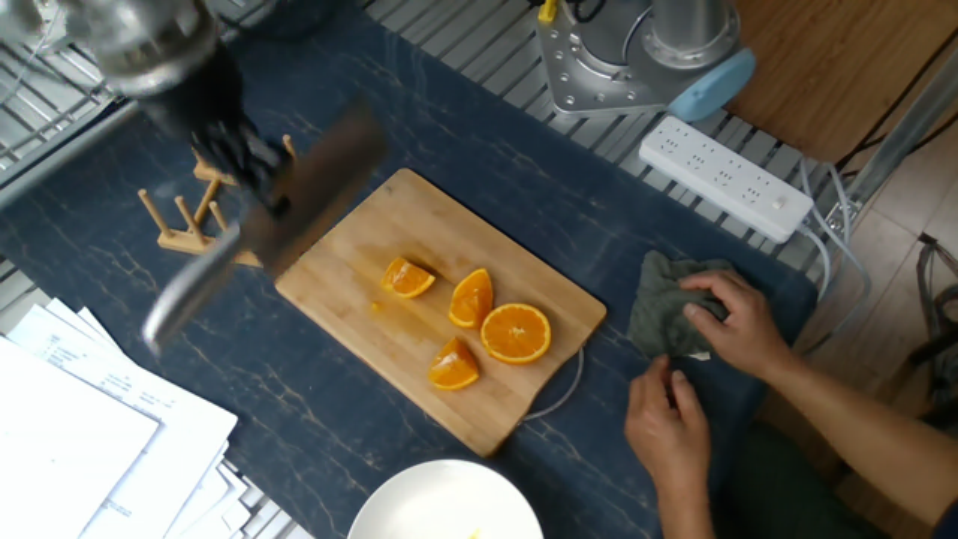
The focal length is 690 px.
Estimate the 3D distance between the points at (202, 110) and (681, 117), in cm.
61.7
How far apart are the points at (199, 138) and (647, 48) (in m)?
0.553
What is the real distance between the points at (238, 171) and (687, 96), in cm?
56.2
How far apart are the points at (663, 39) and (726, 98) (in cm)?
15.6
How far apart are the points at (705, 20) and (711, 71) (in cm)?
8.9
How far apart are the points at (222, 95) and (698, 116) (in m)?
0.628
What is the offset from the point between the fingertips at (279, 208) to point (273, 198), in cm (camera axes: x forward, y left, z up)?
-2.7, -0.3, 0.7
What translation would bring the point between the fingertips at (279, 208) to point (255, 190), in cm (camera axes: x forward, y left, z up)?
-4.3, 0.8, 1.1
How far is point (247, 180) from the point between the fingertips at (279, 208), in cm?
5.7
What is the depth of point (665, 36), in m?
0.800
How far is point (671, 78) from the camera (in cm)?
85.7
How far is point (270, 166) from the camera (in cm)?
51.9
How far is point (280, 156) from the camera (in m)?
0.523
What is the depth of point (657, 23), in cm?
78.9
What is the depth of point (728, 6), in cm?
76.0
